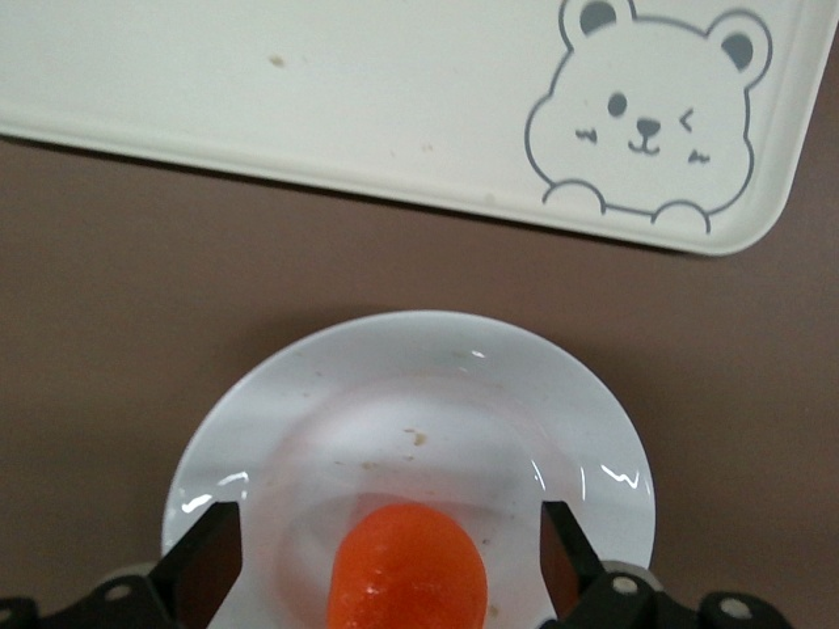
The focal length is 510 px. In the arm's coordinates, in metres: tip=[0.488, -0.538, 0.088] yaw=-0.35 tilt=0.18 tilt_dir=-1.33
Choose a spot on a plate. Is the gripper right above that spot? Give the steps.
Plate: pixel (459, 413)
Going straight down, the gripper lands at: (385, 413)
Gap right in the picture: about 0.035 m
Gap up in the picture: about -0.002 m
Picture right, in the arm's axes = (cos(yaw), sin(yaw)) = (cos(-0.35), sin(-0.35)) = (0.939, -0.343)
Picture up, in the arm's axes = (-sin(yaw), cos(yaw)) = (0.343, 0.939)
Move = gap right * picture right + gap up * picture up = 0.035 * (0.939, -0.343) + (-0.002) * (0.343, 0.939) = (0.032, -0.014) m
Goal = tip + move = (0.488, -0.538) + (0.032, -0.014) = (0.520, -0.552) m
Length of the move = sqrt(0.032^2 + (-0.014)^2) = 0.035 m
Lined up (within 0.02 m)? 0.035 >= 0.02, so no
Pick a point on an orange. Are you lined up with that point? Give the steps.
Orange: pixel (409, 569)
Going straight down, the gripper lands at: (385, 413)
Gap right in the picture: about 0.006 m
Gap up in the picture: about -0.038 m
Picture right, in the arm's axes = (cos(yaw), sin(yaw)) = (cos(-0.35), sin(-0.35)) = (0.939, -0.343)
Picture up, in the arm's axes = (-sin(yaw), cos(yaw)) = (0.343, 0.939)
Move = gap right * picture right + gap up * picture up = 0.006 * (0.939, -0.343) + (-0.038) * (0.343, 0.939) = (-0.007, -0.038) m
Goal = tip + move = (0.488, -0.538) + (-0.007, -0.038) = (0.481, -0.576) m
Length of the move = sqrt((-0.007)^2 + (-0.038)^2) = 0.039 m
Lined up (within 0.02 m)? 0.039 >= 0.02, so no
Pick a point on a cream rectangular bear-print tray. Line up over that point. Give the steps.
Cream rectangular bear-print tray: pixel (639, 121)
Going straight down, the gripper lands at: (385, 413)
Gap right in the picture: about 0.123 m
Gap up in the picture: about 0.133 m
Picture right, in the arm's axes = (cos(yaw), sin(yaw)) = (cos(-0.35), sin(-0.35)) = (0.939, -0.343)
Picture up, in the arm's axes = (-sin(yaw), cos(yaw)) = (0.343, 0.939)
Move = gap right * picture right + gap up * picture up = 0.123 * (0.939, -0.343) + 0.133 * (0.343, 0.939) = (0.161, 0.083) m
Goal = tip + move = (0.488, -0.538) + (0.161, 0.083) = (0.649, -0.455) m
Length of the move = sqrt(0.161^2 + 0.083^2) = 0.181 m
Lined up before the move (within 0.02 m)? 0.181 >= 0.02, so no
